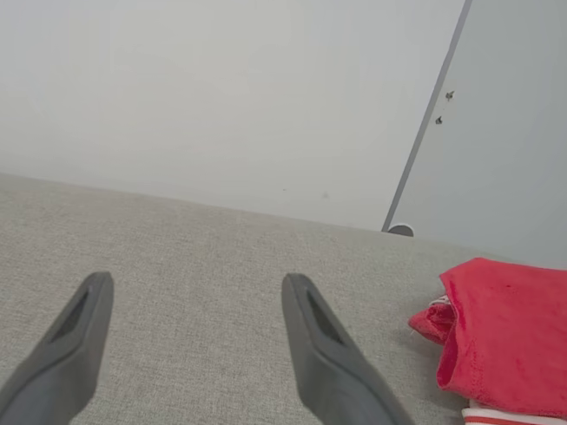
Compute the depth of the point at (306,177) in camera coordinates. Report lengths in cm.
68.2

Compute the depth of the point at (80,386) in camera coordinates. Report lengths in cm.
7.7

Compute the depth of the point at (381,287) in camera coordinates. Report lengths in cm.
39.4

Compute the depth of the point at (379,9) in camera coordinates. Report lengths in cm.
57.6

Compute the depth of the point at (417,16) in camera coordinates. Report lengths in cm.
58.3

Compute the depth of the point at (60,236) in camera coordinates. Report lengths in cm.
35.2

